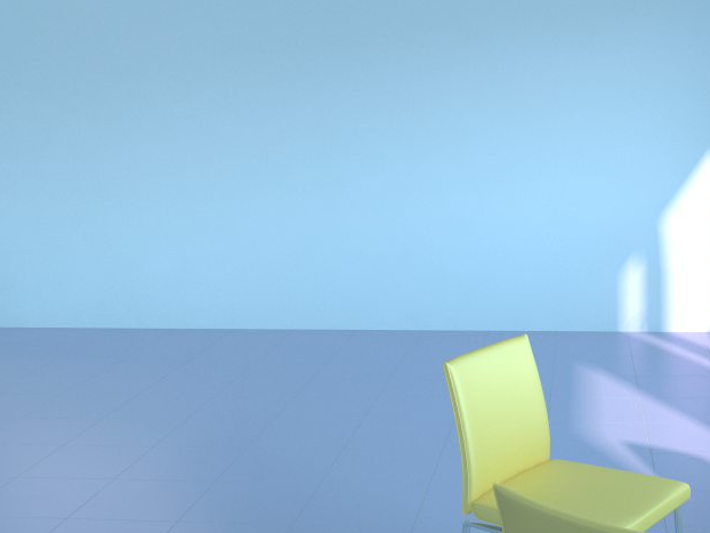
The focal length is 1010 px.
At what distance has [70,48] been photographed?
6.18 m

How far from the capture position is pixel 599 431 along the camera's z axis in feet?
12.9

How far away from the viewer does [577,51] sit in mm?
5525

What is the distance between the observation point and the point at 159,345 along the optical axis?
588 centimetres

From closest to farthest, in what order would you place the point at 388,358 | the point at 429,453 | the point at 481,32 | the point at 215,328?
the point at 429,453
the point at 388,358
the point at 481,32
the point at 215,328

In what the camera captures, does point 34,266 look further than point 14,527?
Yes

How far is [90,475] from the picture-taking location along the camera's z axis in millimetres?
3813

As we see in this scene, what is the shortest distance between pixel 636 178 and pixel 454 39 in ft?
4.19

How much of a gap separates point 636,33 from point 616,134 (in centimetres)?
55

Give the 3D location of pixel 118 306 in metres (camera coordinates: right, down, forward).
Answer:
(-1.47, 0.25, 6.39)

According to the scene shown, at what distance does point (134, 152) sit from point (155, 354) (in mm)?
1303

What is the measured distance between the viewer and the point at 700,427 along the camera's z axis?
3.92 meters

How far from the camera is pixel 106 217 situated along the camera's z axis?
6301 mm

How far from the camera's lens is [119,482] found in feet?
12.2

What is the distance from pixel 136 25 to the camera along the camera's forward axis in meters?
6.08

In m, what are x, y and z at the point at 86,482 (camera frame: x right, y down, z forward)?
(-0.98, 0.79, 3.74)

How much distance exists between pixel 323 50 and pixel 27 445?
9.20ft

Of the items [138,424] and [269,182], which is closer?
[138,424]

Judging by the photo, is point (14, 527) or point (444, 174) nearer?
point (14, 527)

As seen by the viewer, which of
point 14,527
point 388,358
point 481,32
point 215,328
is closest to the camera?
point 14,527

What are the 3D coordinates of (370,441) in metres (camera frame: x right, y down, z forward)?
(0.06, 0.69, 4.00)

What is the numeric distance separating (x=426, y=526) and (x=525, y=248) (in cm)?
274

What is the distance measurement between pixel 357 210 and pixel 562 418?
84.4 inches
